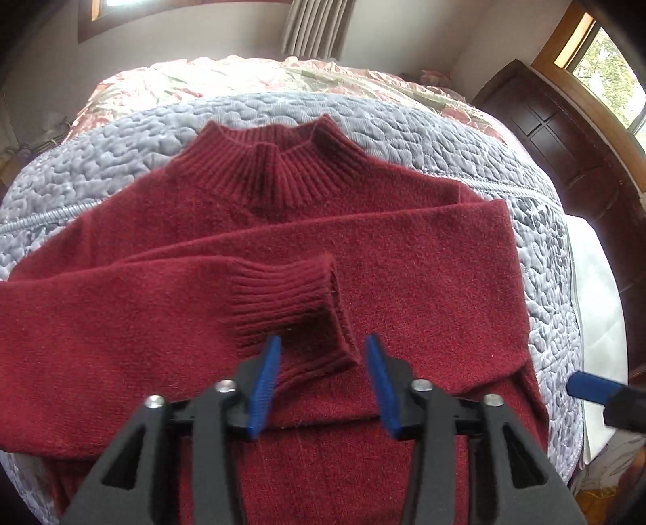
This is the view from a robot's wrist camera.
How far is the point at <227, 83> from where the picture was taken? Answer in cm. 62.0 cm
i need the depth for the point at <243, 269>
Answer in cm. 15.5 cm
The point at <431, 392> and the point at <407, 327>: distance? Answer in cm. 10.0 cm
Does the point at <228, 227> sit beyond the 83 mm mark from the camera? yes
